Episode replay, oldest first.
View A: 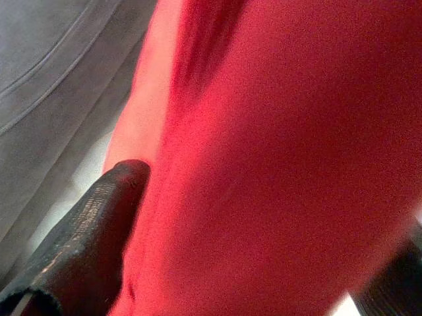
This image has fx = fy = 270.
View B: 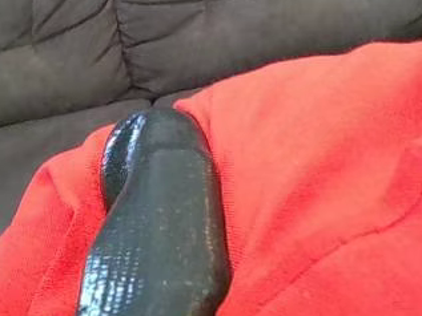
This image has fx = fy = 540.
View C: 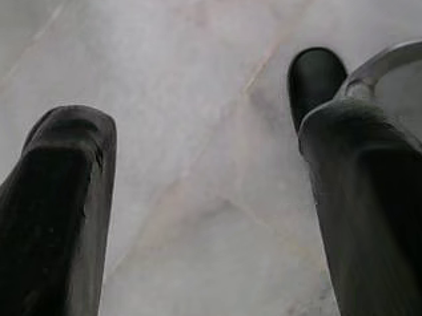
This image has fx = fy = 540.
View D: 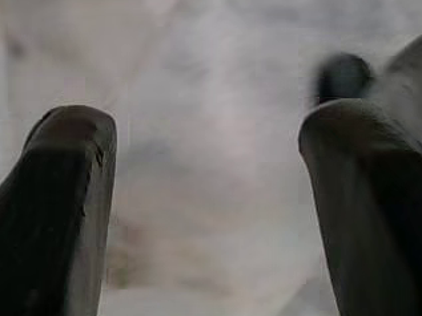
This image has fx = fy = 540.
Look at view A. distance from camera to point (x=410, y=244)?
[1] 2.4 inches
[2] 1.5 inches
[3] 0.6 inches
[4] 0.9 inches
[1]
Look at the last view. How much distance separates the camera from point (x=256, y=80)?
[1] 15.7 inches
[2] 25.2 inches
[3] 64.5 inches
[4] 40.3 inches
[2]
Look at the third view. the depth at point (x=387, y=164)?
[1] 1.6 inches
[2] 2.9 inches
[2]
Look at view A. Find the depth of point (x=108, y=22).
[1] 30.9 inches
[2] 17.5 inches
[2]
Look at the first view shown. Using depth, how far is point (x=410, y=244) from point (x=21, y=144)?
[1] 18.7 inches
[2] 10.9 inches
[1]
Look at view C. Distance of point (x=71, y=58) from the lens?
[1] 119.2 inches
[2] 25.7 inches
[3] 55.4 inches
[2]
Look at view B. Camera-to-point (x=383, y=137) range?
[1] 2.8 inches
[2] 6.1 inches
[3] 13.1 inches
[1]
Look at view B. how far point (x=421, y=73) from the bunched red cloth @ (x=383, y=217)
1.0 inches
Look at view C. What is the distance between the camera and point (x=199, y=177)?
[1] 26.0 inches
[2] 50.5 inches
[1]
